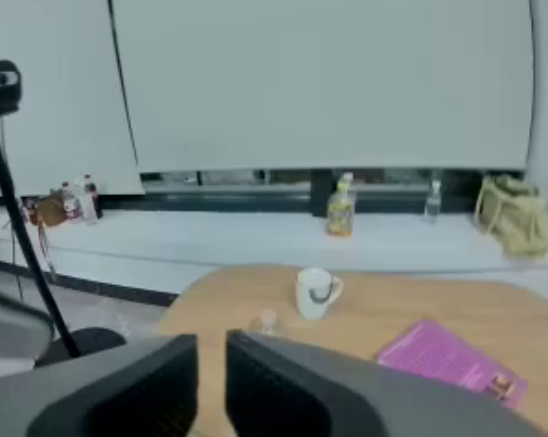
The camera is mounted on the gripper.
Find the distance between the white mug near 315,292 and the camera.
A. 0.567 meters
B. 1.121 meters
A
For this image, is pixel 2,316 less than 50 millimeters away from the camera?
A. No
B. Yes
A
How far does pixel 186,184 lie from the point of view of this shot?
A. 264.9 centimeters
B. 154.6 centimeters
B
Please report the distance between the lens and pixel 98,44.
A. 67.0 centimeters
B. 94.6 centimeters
B
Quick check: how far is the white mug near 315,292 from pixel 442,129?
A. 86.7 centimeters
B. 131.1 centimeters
A
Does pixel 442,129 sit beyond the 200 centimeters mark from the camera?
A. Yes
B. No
B
